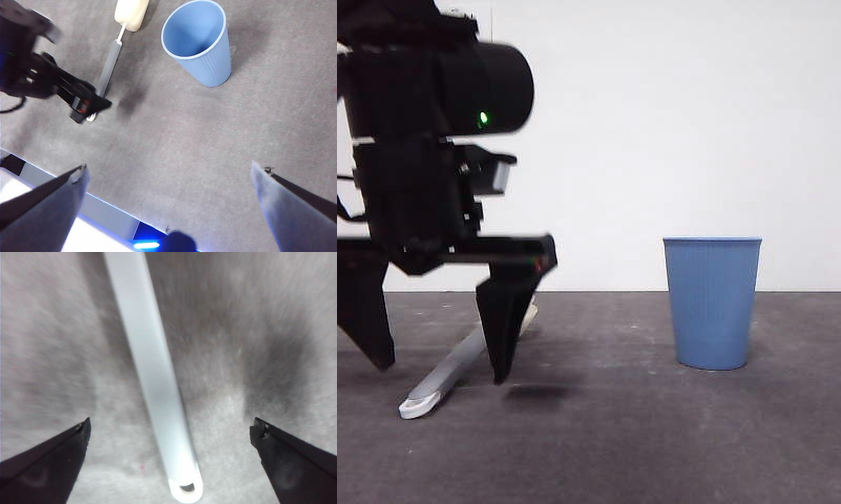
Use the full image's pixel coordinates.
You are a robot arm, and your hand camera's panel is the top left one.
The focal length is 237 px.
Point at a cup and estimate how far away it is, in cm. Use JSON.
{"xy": [197, 44], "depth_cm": 36.0}
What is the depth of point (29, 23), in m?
0.270
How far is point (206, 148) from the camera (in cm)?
35.2
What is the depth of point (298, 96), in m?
0.323
